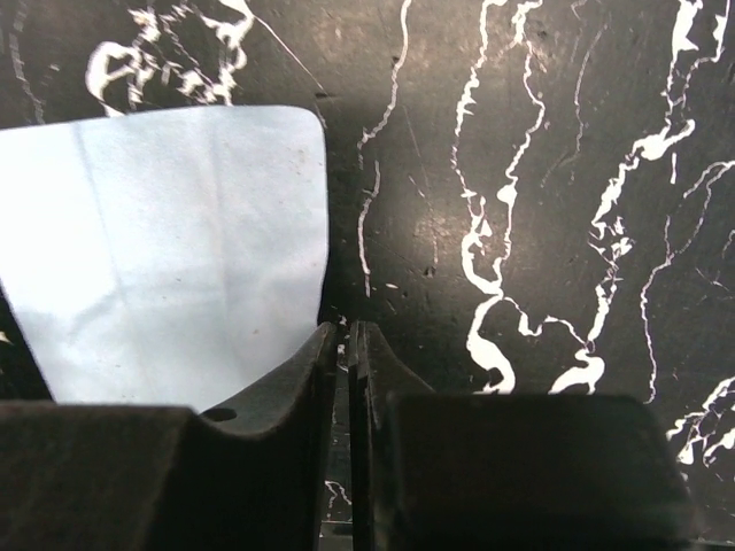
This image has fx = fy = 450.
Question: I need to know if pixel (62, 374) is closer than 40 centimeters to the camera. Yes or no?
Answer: yes

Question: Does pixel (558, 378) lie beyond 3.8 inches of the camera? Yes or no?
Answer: yes

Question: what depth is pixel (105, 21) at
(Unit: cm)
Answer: about 15 centimeters

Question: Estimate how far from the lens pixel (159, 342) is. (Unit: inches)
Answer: about 8 inches

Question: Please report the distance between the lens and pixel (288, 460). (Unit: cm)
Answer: about 6 centimeters

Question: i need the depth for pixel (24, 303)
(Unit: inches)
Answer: about 7 inches

